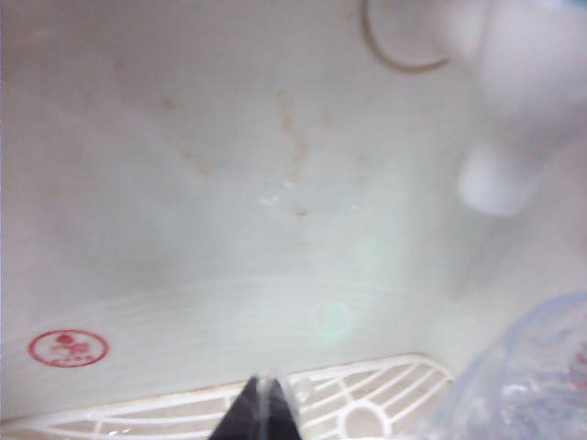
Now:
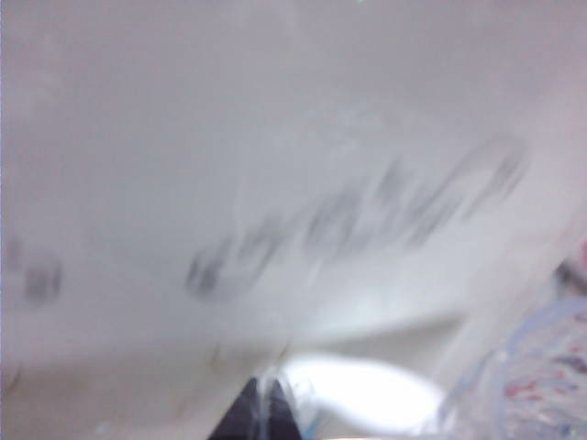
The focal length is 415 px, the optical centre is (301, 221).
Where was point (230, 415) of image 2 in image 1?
on the gripper
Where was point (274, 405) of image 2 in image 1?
on the gripper
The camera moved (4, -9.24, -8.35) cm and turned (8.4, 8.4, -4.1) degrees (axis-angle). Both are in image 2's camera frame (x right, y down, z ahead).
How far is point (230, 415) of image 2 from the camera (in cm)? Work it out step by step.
In image 1: it moves with the camera, so can't triangulate
Estimated depth ~ 8.2 cm
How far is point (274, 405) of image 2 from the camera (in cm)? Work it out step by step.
In image 1: it moves with the camera, so can't triangulate
Estimated depth ~ 8.5 cm
